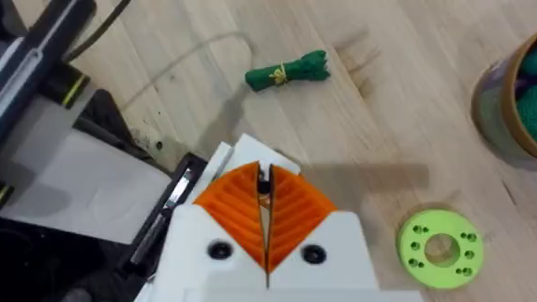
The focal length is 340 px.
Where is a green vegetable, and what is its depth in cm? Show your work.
Position in the image: (286, 72)
Opposite edges: (245, 80), (327, 63)
Size in pixels = √((327 − 245)² + (80 − 63)²) = 84 px
Real size ≈ 10.1 cm
Depth = focal length × real size ÷ size in pixels = 340 × 10.1 ÷ 84 = 40.9 cm
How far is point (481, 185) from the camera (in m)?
0.396
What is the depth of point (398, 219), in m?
0.410
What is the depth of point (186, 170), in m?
0.249
